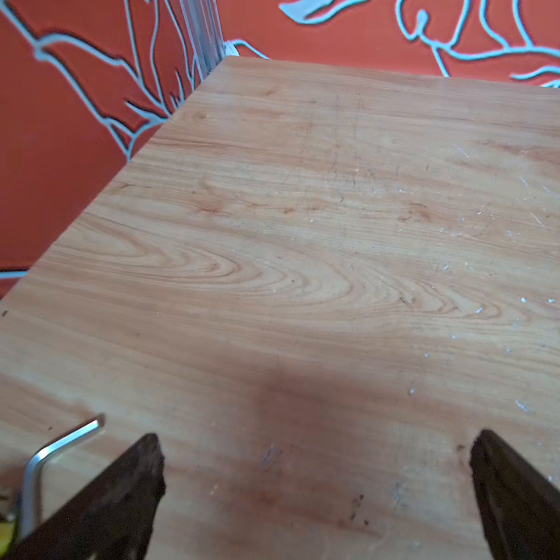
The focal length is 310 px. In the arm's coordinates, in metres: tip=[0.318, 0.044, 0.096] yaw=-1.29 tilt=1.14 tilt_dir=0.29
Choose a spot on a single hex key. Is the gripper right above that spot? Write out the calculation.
Single hex key: pixel (52, 451)
Going straight down, the gripper lands at: (315, 487)
Error right in the image ≈ -0.142 m
Error up in the image ≈ 0.017 m
Image right, in the arm's axes = (cos(yaw), sin(yaw)) = (cos(-1.29), sin(-1.29)) = (0.277, -0.961)
Image up, in the arm's axes = (-sin(yaw), cos(yaw)) = (0.961, 0.277)
Move = error right × image right + error up × image up = -0.142 × (0.277, -0.961) + 0.017 × (0.961, 0.277) = (-0.023, 0.141) m
Goal = tip + move = (0.318, 0.044) + (-0.023, 0.141) = (0.295, 0.185) m
Distance to move = √((-0.023)² + 0.141²) = 0.143 m
Lined up (within 0.02 m)? 0.143 ≥ 0.02, so no
